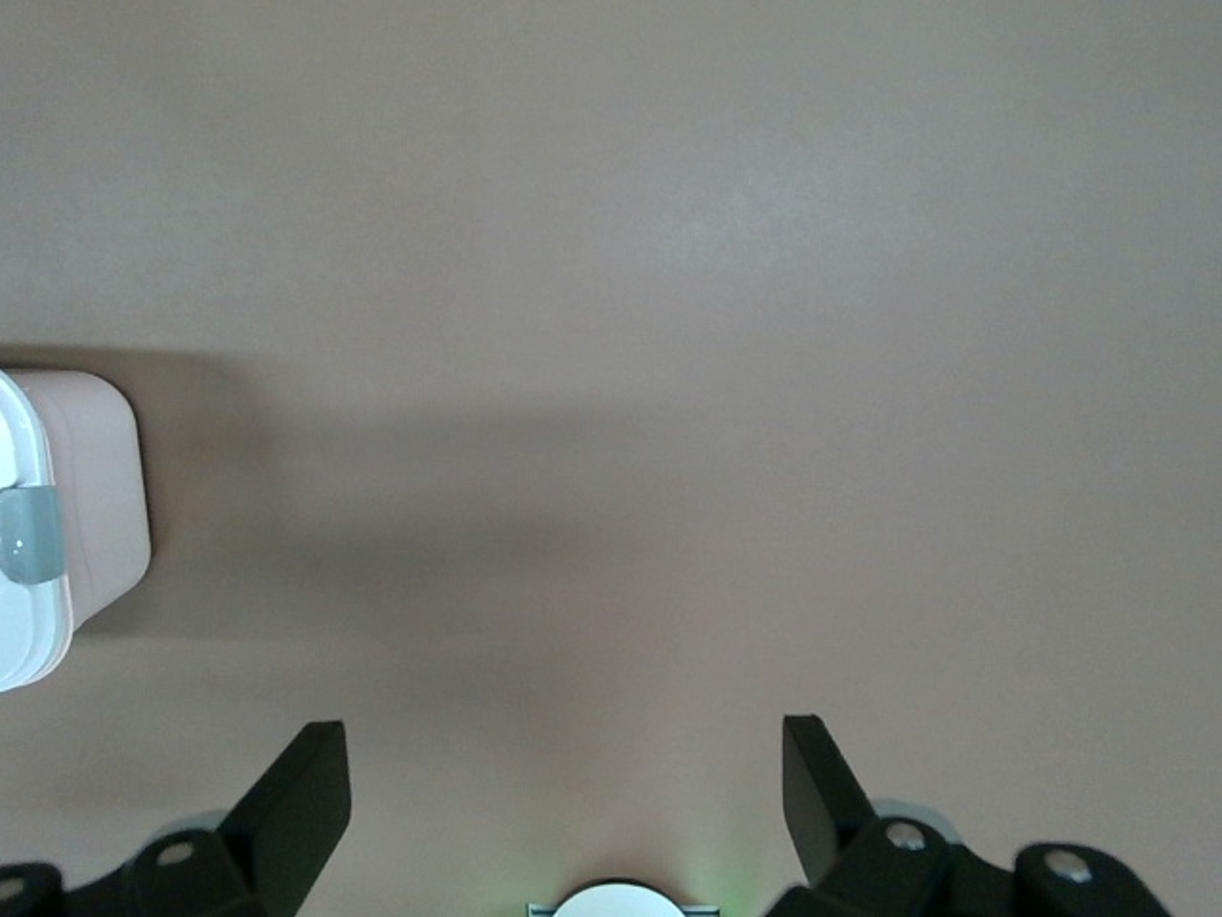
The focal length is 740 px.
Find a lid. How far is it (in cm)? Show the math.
Pixel: (35, 625)
Opposite edges: (35, 413), (35, 679)
Size in the image = 679 − 413 = 266 px
True size ≈ 18.8 cm
Distance from the camera = focal length × true size ÷ size in the image = 740 × 18.8 ÷ 266 = 52.3 cm
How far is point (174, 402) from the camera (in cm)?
62.4
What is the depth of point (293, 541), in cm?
64.9
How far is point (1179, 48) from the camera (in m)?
0.54
